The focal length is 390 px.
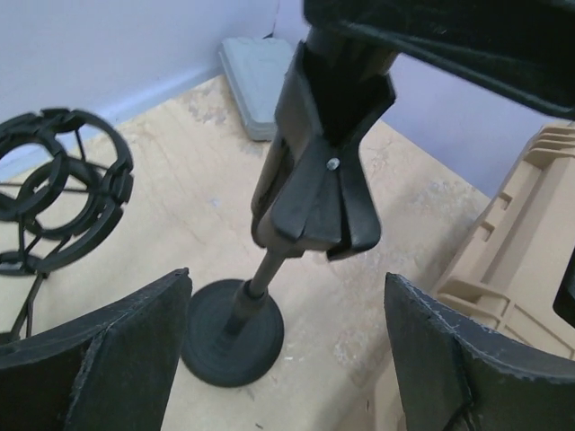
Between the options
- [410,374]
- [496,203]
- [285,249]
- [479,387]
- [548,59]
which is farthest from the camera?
[496,203]

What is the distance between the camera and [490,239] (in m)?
0.308

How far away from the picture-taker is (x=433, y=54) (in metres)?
0.099

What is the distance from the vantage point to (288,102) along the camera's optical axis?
0.504ft

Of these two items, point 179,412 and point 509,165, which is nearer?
point 179,412

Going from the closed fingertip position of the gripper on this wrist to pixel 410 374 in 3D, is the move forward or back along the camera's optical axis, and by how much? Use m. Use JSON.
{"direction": "back", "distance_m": 0.037}

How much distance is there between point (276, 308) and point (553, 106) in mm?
364

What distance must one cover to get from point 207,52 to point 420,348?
63.9 cm

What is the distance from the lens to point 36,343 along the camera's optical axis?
0.270 ft

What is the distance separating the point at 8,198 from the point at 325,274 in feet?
1.120

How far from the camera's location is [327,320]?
0.443 metres

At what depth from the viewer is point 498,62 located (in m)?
0.094

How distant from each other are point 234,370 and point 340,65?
1.069 feet

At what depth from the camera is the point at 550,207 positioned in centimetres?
30.5

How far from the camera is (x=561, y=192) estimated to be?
12.52 inches

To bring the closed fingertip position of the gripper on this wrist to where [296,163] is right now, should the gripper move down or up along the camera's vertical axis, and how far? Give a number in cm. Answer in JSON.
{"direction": "up", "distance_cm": 4.5}

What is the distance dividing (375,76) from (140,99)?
521 millimetres

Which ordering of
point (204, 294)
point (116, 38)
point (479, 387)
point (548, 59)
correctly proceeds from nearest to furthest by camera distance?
point (479, 387) → point (548, 59) → point (204, 294) → point (116, 38)

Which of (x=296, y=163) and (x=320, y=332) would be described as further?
(x=320, y=332)

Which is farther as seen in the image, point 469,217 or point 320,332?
point 469,217

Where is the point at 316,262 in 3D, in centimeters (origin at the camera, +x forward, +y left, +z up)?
(48.2, -3.7, -5.9)

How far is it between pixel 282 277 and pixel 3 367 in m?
0.404

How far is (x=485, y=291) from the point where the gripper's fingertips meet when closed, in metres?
0.167

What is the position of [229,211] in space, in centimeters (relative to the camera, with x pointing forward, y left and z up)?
(49.9, 7.3, 0.5)

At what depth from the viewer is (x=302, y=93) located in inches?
5.51

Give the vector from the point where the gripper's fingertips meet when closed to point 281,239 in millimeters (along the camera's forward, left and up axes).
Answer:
(-16, 2, 17)

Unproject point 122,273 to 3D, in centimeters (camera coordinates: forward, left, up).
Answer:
(42.5, 17.7, -6.3)
